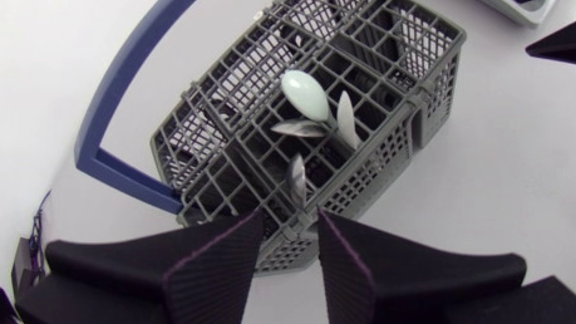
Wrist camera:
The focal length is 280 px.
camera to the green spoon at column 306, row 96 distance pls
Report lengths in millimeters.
approximately 146 mm
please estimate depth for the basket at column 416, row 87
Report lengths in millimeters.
approximately 143 mm
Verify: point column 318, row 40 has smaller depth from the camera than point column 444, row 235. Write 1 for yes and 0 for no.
1
